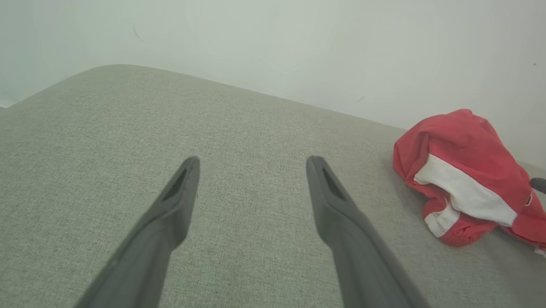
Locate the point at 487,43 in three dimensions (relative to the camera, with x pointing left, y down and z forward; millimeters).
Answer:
(-520, -267, 661)

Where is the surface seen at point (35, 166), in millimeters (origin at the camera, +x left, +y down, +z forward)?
(228, 12, 230)

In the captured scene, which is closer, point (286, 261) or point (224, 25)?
point (286, 261)

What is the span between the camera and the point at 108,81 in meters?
0.41

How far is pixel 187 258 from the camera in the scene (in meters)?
0.20

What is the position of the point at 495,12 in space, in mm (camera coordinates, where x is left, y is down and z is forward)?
(-515, -326, 627)

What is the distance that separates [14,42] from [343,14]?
33.66 inches

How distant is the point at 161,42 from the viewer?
0.64 meters

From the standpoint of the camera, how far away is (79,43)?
63.4 cm

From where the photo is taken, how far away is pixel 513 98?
2.399 feet

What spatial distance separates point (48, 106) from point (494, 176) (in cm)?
52.3

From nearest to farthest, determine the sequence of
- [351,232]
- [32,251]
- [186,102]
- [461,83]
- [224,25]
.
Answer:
[351,232] < [32,251] < [186,102] < [224,25] < [461,83]

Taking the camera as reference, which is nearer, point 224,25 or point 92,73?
point 92,73

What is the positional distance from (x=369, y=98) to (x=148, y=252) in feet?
2.43

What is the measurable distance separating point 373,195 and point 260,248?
0.520ft

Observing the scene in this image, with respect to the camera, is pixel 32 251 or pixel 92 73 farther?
pixel 92 73

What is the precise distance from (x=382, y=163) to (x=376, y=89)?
1.298ft

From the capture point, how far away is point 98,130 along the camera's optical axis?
0.29 meters

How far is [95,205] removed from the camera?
216 millimetres

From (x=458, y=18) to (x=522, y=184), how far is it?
53.2cm

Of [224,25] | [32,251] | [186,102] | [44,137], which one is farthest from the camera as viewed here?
[224,25]

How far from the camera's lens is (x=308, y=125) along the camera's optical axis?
429mm

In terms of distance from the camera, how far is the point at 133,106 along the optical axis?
35.0 cm
